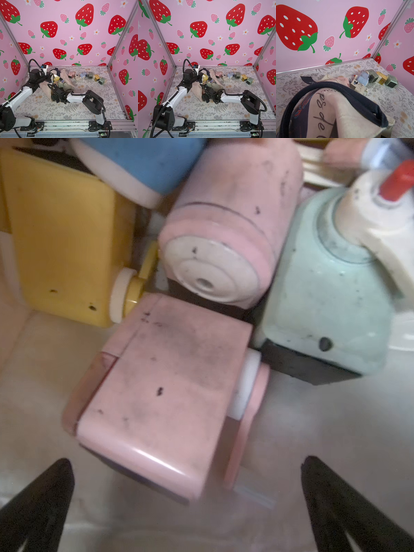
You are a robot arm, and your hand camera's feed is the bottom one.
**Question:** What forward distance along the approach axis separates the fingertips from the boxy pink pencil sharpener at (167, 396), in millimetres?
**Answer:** 11

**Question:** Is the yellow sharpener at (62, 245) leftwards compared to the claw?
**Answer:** Yep.

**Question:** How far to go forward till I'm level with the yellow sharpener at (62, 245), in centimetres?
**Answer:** 7.0

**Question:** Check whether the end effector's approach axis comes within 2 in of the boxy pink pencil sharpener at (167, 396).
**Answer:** Yep.

